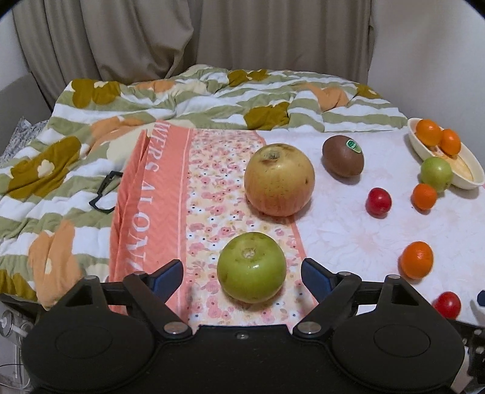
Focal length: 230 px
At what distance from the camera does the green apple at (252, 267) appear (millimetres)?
about 147 millimeters

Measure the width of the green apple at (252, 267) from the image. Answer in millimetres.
about 50 millimeters

